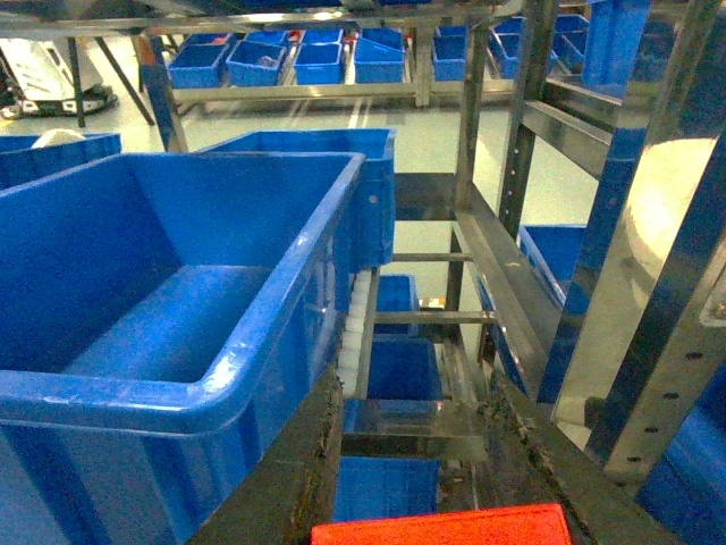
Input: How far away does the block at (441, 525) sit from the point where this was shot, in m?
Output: 0.063 m.
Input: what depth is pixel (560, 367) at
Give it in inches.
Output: 14.1 in or so.
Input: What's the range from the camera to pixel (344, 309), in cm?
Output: 54.8 cm.
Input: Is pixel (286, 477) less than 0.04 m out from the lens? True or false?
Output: false
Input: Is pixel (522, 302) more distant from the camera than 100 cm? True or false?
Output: false
